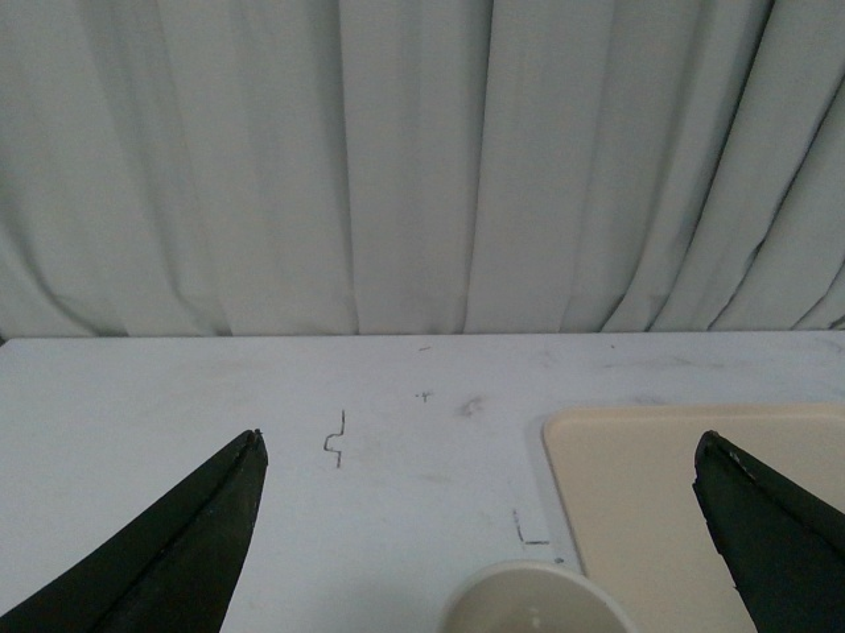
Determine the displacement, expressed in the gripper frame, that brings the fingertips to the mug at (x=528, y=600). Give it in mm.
right: 46 millimetres; down: 188 millimetres; forward: 84 millimetres

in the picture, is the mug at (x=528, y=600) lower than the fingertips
yes

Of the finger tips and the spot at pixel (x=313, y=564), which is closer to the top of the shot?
the finger tips

